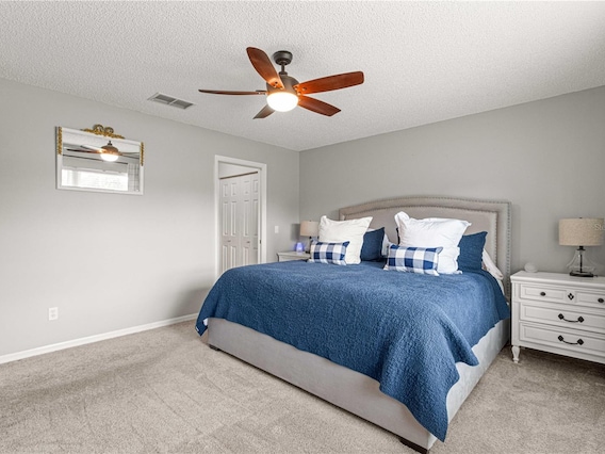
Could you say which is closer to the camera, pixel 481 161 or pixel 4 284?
pixel 4 284

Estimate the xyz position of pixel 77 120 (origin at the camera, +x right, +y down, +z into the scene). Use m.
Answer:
(-2.25, -1.06, 3.24)

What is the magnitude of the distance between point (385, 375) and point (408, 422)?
287mm

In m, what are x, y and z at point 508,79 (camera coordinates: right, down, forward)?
(1.75, -1.26, 2.89)

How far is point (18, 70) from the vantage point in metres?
2.68

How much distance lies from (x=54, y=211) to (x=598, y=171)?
16.5 feet

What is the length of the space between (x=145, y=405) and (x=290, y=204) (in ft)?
12.4

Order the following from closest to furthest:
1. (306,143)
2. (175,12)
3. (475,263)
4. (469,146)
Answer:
(175,12)
(475,263)
(469,146)
(306,143)

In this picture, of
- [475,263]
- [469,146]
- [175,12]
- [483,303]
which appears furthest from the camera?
[469,146]

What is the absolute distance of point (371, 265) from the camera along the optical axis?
346 cm

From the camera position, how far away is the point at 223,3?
1895 mm

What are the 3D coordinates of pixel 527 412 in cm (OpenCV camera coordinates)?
(144, 119, 218)

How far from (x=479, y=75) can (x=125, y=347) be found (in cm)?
405

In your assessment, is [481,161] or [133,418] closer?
[133,418]

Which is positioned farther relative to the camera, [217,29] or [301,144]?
[301,144]

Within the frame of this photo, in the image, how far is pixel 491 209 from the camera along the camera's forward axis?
11.7 ft

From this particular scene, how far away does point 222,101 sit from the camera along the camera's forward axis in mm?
3396

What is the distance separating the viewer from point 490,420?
2085 millimetres

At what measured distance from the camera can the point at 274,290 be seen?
8.50 feet

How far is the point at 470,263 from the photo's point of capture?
10.5 feet

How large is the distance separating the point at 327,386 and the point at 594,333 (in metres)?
2.13

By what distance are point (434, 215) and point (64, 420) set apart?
12.5ft

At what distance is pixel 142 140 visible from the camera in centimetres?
372
